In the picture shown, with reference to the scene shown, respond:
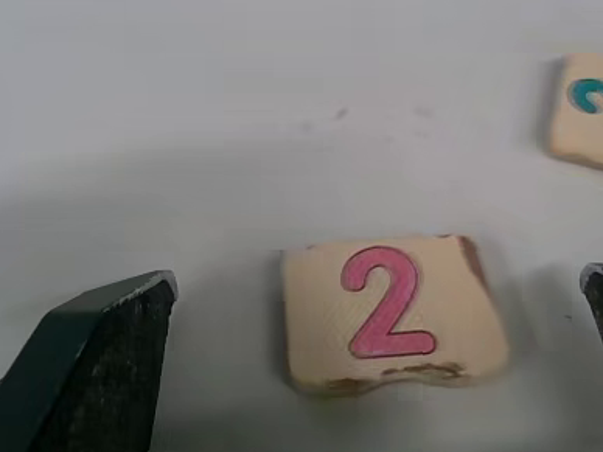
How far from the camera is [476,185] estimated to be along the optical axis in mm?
123

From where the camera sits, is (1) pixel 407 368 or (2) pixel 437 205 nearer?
(1) pixel 407 368

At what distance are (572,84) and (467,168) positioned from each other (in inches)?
1.45

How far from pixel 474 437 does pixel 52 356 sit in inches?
2.47

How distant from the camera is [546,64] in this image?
0.146 metres

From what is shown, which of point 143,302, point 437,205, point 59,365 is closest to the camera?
point 59,365

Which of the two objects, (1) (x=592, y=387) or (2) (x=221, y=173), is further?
(2) (x=221, y=173)

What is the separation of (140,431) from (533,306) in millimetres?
68

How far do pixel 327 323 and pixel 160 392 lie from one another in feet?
0.094

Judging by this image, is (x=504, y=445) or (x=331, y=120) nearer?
(x=504, y=445)

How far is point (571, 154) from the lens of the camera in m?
0.127

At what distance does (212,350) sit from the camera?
10.2cm

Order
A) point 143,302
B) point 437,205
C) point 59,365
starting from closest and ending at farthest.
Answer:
point 59,365
point 143,302
point 437,205

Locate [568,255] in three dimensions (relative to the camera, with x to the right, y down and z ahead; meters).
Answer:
(0.050, 0.006, 0.113)

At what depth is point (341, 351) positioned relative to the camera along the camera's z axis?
0.099 meters

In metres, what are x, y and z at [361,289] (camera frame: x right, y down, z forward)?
(0.010, 0.011, 0.106)

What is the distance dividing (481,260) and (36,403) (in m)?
0.079

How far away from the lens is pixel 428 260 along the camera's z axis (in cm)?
10.9

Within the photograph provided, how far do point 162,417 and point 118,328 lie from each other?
0.024m

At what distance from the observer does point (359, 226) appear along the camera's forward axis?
0.384 ft

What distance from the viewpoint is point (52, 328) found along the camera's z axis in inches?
2.86

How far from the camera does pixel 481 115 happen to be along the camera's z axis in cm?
13.6

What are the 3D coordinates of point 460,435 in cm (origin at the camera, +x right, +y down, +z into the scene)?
(2.5, 3.2, 9.4)
